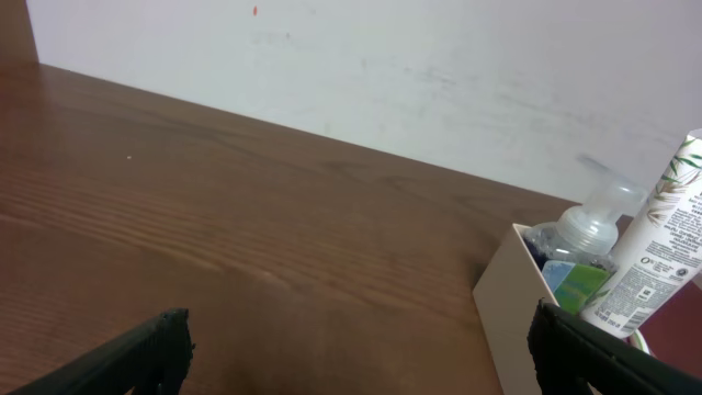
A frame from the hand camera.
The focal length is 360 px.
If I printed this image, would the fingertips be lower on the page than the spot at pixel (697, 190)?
Yes.
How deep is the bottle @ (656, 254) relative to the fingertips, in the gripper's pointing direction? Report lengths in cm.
That'd be 16.7 cm.
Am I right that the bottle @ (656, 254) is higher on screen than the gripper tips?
Yes.
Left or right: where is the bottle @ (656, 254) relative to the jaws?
The bottle @ (656, 254)? right.
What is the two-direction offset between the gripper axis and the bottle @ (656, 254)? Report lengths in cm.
Move 24.6 cm to the right and 9.4 cm down.
